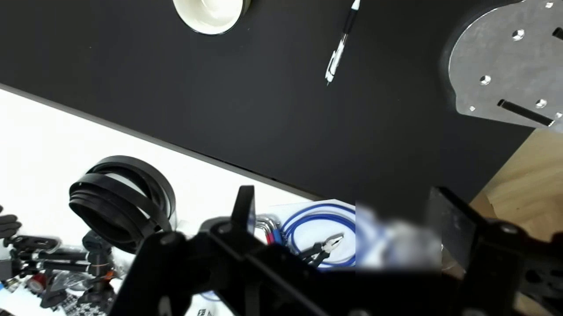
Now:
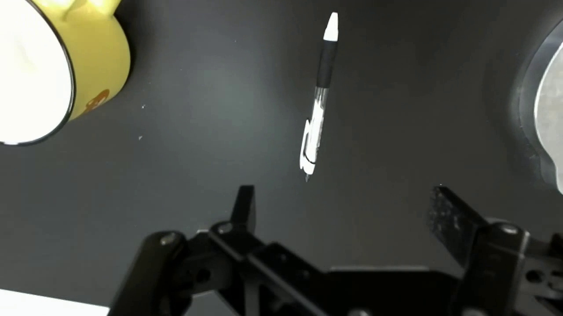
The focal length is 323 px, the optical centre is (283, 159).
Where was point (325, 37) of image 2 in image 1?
[352, 7]
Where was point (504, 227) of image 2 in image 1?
on the gripper
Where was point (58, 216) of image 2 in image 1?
[182, 85]
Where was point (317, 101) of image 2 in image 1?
[342, 40]
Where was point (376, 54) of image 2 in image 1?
[376, 20]
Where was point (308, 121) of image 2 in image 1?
[334, 51]
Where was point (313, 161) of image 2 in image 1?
[333, 74]
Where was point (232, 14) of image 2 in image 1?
out of view
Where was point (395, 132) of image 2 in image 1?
[379, 65]
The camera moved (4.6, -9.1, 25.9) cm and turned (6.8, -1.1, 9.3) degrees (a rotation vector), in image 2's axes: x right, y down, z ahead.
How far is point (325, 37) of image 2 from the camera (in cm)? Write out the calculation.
In image 1: (352, 7)
Lens distortion: small
Corrected for the turn = (352, 7) rotated by (-6.8, 1.1, -9.3) degrees = (334, 42)
Parallax in x = 334 - 325 = 9 px, too small to triangulate
Depth: about 24.6 cm
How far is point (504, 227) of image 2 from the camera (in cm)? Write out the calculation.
In image 1: it moves with the camera, so can't triangulate
Depth: about 11.6 cm
